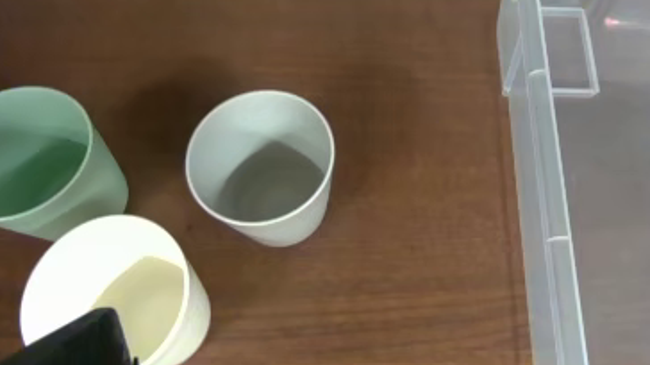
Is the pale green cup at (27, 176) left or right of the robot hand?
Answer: To grasp the pale green cup at (27, 176), the jaws have to slide left.
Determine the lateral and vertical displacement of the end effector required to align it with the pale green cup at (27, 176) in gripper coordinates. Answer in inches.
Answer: To center the pale green cup at (27, 176) on the tool axis, the gripper moves 9 inches to the left and 4 inches down.
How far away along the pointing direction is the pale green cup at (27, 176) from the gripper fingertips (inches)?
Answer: The axial distance from the jaws to the pale green cup at (27, 176) is 9 inches.
